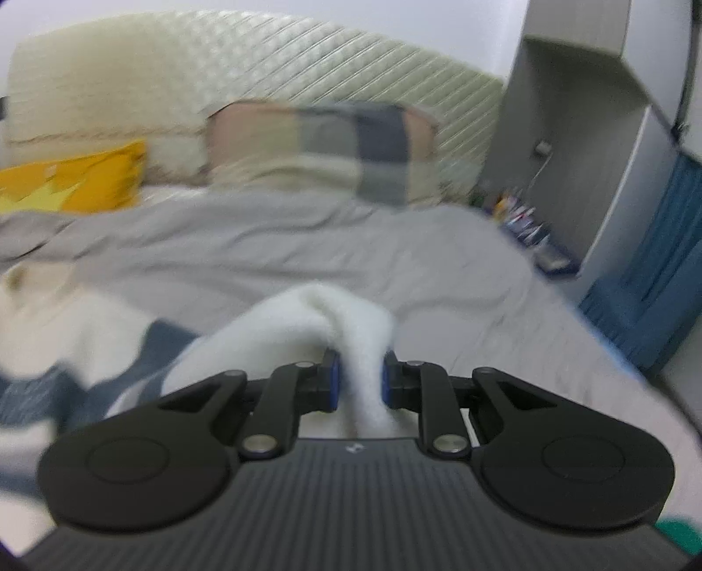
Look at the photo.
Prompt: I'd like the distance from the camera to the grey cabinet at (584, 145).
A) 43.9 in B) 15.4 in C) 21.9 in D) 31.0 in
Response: A

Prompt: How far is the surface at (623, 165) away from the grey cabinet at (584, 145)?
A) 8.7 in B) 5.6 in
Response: A

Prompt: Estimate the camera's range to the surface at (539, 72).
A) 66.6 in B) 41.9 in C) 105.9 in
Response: B

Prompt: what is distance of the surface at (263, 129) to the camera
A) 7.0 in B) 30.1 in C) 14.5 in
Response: B

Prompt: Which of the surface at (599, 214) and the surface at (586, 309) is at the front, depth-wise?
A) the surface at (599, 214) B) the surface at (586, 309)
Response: A

